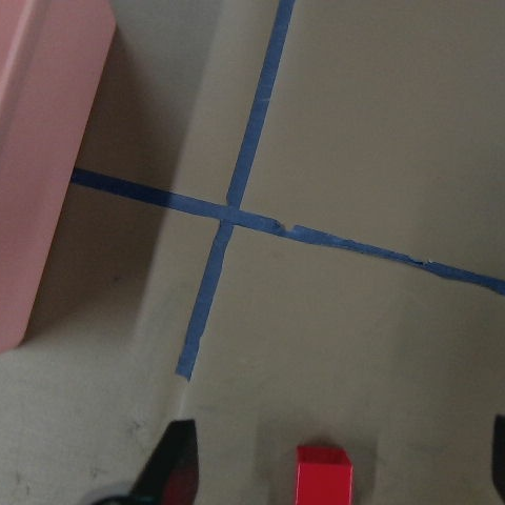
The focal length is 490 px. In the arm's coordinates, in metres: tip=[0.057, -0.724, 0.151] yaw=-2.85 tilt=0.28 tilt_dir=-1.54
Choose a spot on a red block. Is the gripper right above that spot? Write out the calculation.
Red block: pixel (323, 467)
Spot straight below the gripper: (310, 383)
Gap right in the picture ≈ 0.004 m
Gap up in the picture ≈ -0.043 m
Picture right, in the arm's axes = (cos(yaw), sin(yaw)) = (cos(-2.85), sin(-2.85)) = (-0.958, -0.287)
Picture up, in the arm's axes = (-sin(yaw), cos(yaw)) = (0.287, -0.958)
Move = gap right × picture right + gap up × picture up = 0.004 × (-0.958, -0.287) + (-0.043) × (0.287, -0.958) = (-0.016, 0.040) m
New position = tip + move = (0.057, -0.724) + (-0.016, 0.040) = (0.041, -0.684) m
Length of the move = √((-0.016)² + 0.040²) = 0.043 m
Lined up (within 0.02 m)? 0.043 ≥ 0.02, so no
